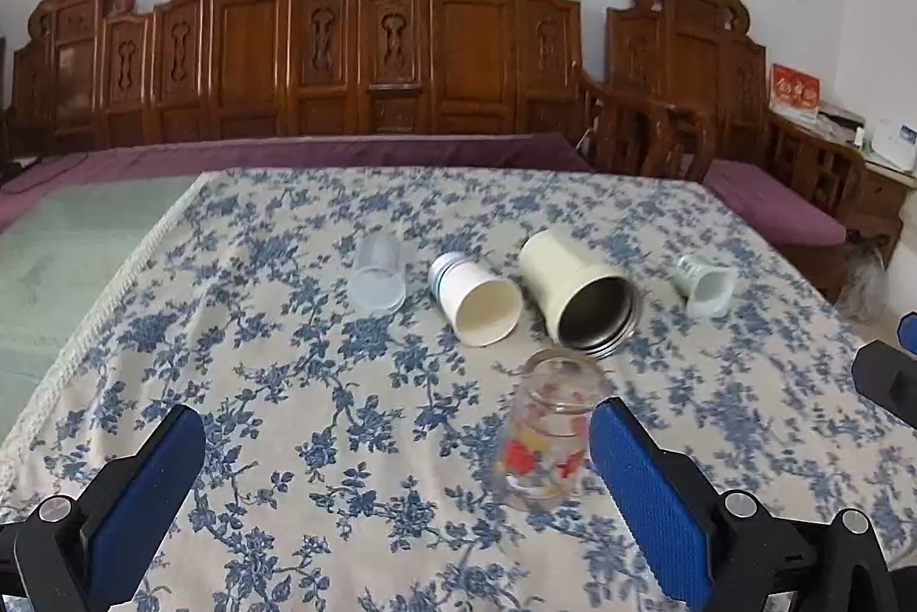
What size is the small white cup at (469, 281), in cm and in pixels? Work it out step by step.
Physical span ≈ 9.9 cm
Endpoints: (451, 252), (503, 337)
Apparent span = √((503 − 451)² + (337 − 252)²) = 100 px
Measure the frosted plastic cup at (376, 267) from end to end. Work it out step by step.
Physical span ≈ 8.9 cm
Endpoints: (376, 232), (376, 314)
Apparent span = 314 − 232 = 82 px
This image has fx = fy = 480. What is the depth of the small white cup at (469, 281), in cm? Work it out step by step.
Distance from the camera = focal length × physical span ÷ apparent span = 480 × 9.9 ÷ 100 = 47.5 cm
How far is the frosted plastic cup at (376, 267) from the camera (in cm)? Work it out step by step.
Distance from the camera = focal length × physical span ÷ apparent span = 480 × 8.9 ÷ 82 = 52.1 cm
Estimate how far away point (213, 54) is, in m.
1.35
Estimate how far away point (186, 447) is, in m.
0.10
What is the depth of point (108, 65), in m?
1.35
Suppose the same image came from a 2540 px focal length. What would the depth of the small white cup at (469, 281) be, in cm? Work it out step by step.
Distance from the camera = focal length × physical span ÷ apparent span = 2540 × 9.9 ÷ 100 = 251.5 cm
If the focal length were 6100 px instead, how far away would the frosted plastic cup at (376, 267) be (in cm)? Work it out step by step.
Distance from the camera = focal length × physical span ÷ apparent span = 6100 × 8.9 ÷ 82 = 662.1 cm
